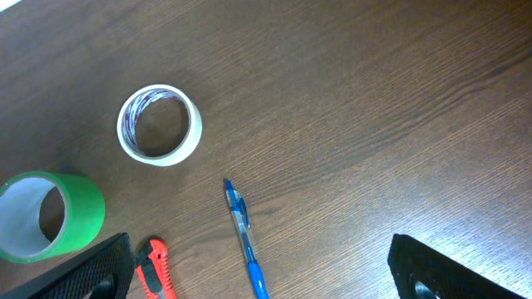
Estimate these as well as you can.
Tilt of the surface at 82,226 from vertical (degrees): 1
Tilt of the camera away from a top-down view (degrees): 11
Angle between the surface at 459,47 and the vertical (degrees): 90
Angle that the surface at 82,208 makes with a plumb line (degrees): 0
